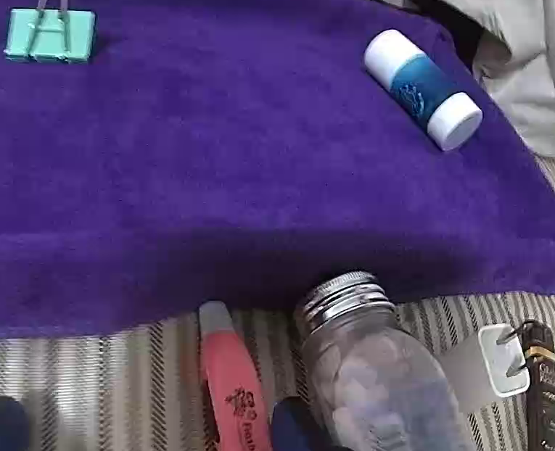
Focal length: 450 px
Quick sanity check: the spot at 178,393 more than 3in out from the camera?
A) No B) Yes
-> B) Yes
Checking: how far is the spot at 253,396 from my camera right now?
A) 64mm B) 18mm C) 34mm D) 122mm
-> D) 122mm
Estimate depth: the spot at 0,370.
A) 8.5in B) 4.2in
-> B) 4.2in
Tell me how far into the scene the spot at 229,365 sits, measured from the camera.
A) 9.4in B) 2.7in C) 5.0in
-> C) 5.0in
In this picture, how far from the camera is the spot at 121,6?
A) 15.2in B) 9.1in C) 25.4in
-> B) 9.1in
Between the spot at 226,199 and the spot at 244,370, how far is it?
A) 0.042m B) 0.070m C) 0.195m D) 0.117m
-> B) 0.070m
